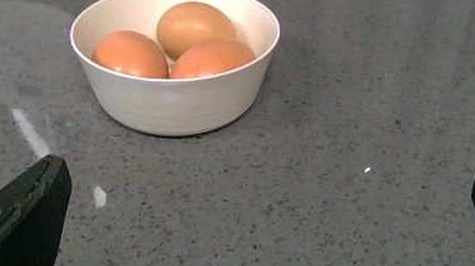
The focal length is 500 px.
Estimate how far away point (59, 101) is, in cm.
30.0
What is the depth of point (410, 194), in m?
0.242
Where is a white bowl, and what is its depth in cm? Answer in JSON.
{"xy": [159, 106], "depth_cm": 25.0}
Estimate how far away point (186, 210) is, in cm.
23.1
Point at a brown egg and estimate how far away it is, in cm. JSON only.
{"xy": [128, 53], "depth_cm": 27.0}
